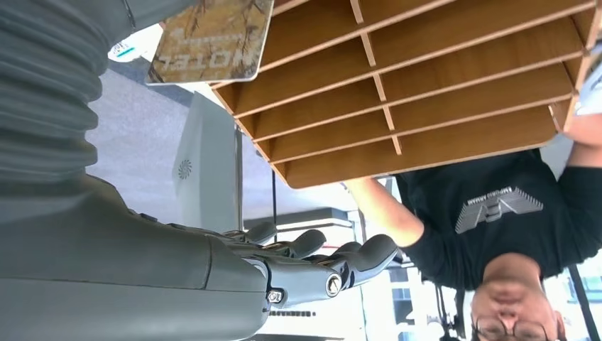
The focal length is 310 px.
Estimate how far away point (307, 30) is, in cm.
16.7
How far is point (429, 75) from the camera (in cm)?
18.0
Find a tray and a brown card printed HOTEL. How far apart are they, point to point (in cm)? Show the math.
Tray: at (427, 86), depth ≈ 17.9 cm
Brown card printed HOTEL: at (212, 35), depth ≈ 13.3 cm
Gap across the image ≈ 11.3 cm
Depth gap = 17.9 - 13.3 = 4.6 cm
Total distance = √(gap across the image² + depth gap²) = √(11.3² + 4.6²) = 12.2 cm
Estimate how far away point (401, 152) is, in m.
0.223
